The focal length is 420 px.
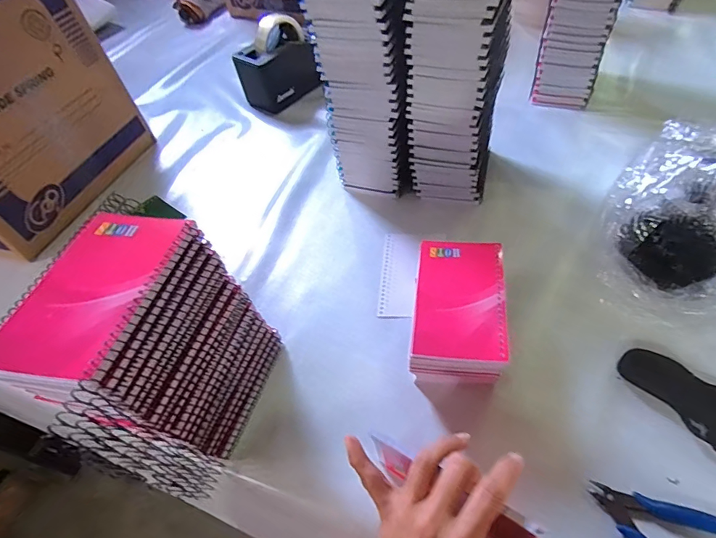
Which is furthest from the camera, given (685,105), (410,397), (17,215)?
(685,105)

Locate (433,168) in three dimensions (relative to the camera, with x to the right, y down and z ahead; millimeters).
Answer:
(102, -132, 550)

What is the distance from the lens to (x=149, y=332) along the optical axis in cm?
29.6

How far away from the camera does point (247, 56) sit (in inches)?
28.67

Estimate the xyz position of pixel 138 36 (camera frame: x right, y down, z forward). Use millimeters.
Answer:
(-476, -513, 996)

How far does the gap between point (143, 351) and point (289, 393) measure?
0.180m

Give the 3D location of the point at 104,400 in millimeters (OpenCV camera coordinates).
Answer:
(-147, 77, 267)

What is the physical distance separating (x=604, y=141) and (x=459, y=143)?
0.253 m

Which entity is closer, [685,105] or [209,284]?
[209,284]

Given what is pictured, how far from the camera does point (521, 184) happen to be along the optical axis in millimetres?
570

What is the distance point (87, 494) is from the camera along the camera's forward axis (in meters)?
1.195

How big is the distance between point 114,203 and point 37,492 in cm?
116.9

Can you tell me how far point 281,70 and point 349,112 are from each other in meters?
0.269

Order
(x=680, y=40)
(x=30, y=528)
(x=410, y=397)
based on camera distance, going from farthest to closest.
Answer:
(x=30, y=528), (x=680, y=40), (x=410, y=397)

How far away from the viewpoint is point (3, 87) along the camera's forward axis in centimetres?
53.4

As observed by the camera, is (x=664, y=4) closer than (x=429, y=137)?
No

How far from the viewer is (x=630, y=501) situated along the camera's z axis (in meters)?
0.324

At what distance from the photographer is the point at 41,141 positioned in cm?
58.8

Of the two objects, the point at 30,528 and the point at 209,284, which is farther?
the point at 30,528

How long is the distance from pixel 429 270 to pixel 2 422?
1.210m

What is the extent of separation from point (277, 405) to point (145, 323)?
0.184 m

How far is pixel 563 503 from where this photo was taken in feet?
1.103

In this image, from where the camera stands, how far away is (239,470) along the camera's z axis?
0.399 meters
